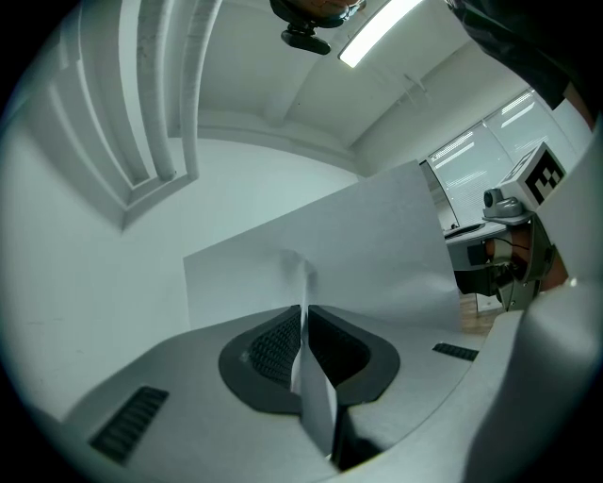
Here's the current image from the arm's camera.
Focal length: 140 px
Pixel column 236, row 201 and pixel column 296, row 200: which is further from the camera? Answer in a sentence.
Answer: Of pixel column 236, row 201 and pixel column 296, row 200, the more distant from the viewpoint is pixel column 296, row 200.
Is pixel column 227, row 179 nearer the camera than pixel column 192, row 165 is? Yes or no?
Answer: No
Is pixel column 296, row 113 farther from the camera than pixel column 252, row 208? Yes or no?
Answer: Yes
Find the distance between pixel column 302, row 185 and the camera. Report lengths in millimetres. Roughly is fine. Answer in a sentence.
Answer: Looking through the camera, pixel column 302, row 185 is about 1433 millimetres away.
